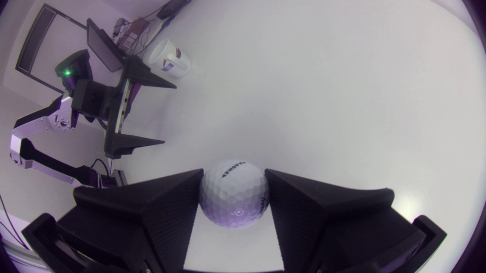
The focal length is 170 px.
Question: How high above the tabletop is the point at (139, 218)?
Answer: ~8.1 in

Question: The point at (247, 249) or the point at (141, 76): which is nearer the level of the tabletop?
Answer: The point at (247, 249)

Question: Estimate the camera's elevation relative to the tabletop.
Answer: ~9.2 in

